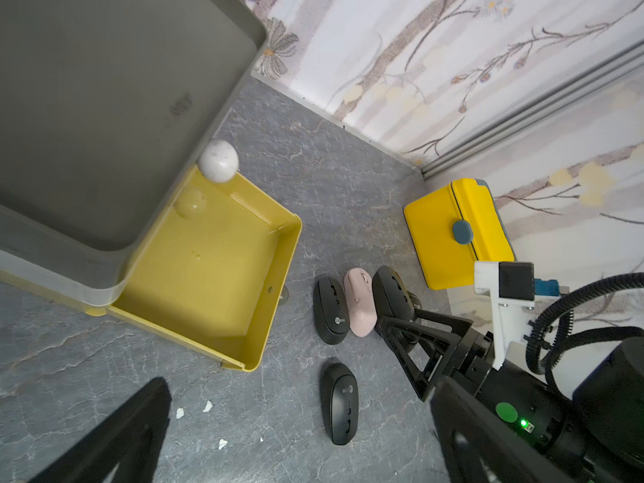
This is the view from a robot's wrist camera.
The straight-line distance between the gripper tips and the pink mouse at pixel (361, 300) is 373 mm.
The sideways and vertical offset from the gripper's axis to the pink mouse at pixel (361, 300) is 107 mm to the right and 202 mm down.
